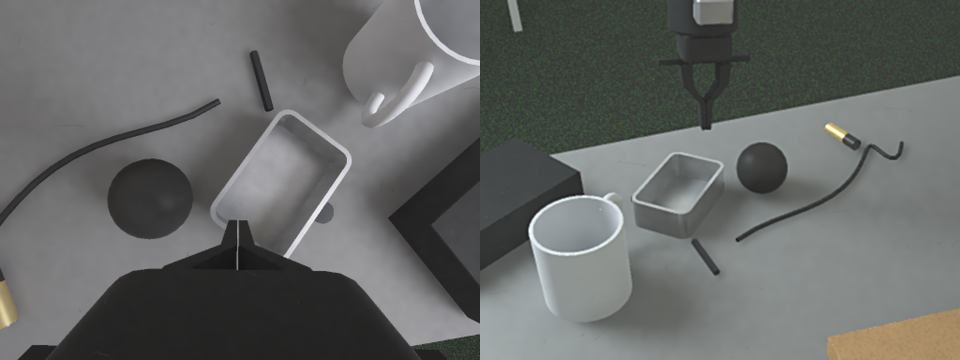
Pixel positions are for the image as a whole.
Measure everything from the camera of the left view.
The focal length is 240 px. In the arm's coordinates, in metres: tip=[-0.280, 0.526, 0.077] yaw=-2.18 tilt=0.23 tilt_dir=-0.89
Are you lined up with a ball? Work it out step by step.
Ball: pixel (150, 199)
Spot straight below the gripper: (232, 222)
Error right in the image ~ -0.052 m
Error up in the image ~ 0.020 m
Image right, in the arm's axes = (cos(yaw), sin(yaw)) = (cos(-2.18), sin(-2.18)) = (-0.572, -0.820)
Image up, in the arm's axes = (-sin(yaw), cos(yaw)) = (0.820, -0.572)
Move = error right * image right + error up * image up = -0.052 * (-0.572, -0.820) + 0.020 * (0.820, -0.572) = (0.046, 0.031) m
New position = tip + move = (-0.280, 0.526) + (0.046, 0.031) = (-0.234, 0.557) m
Distance to move = sqrt(0.046**2 + 0.031**2) = 0.055 m
Lined up (within 0.02 m)? 0.055 >= 0.02, so no
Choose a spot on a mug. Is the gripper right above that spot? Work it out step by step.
Mug: pixel (409, 50)
Spot straight below the gripper: (232, 222)
Error right in the image ~ 0.107 m
Error up in the image ~ 0.115 m
Image right, in the arm's axes = (cos(yaw), sin(yaw)) = (cos(-2.18), sin(-2.18)) = (-0.572, -0.820)
Image up, in the arm's axes = (-sin(yaw), cos(yaw)) = (0.820, -0.572)
Move = error right * image right + error up * image up = 0.107 * (-0.572, -0.820) + 0.115 * (0.820, -0.572) = (0.033, -0.154) m
New position = tip + move = (-0.280, 0.526) + (0.033, -0.154) = (-0.247, 0.372) m
Distance to move = sqrt(0.033**2 + (-0.154)**2) = 0.157 m
Lined up (within 0.02 m)? 0.157 >= 0.02, so no
